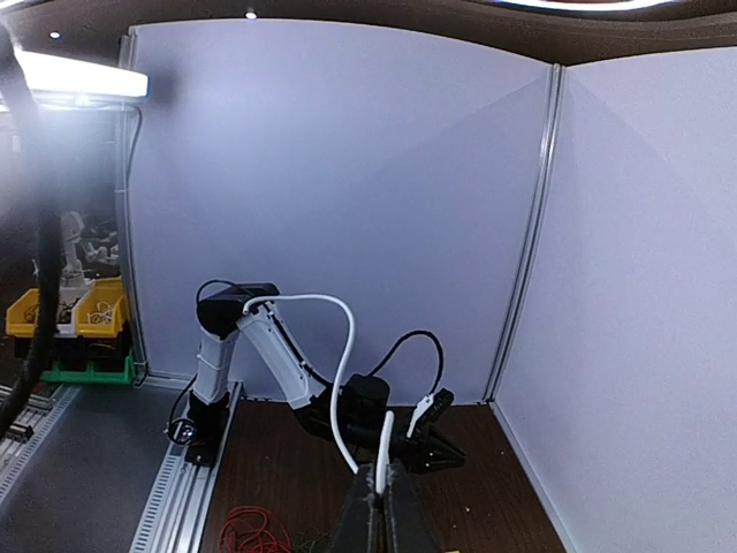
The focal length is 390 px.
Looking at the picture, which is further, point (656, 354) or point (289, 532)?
point (289, 532)

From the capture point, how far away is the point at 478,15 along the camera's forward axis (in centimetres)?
72.9

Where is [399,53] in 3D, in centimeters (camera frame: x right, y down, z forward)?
(5.5, -48.4, 76.5)

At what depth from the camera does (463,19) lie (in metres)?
0.740

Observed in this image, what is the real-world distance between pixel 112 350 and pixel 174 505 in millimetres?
445

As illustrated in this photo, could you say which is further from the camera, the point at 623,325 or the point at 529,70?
the point at 529,70

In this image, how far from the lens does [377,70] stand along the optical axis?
0.775 meters

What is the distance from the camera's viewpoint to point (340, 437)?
1.924 ft

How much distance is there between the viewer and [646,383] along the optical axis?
0.529m

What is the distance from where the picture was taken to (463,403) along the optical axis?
1109 millimetres

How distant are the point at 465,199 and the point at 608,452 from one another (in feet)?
2.094

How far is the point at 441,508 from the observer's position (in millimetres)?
702

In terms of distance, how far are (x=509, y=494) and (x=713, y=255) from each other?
2.103 feet

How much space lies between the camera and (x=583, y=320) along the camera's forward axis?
2.402 ft

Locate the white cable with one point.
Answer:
(335,398)

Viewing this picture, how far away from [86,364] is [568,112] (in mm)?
1382

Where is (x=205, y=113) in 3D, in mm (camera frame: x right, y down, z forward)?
(-372, -355, 761)
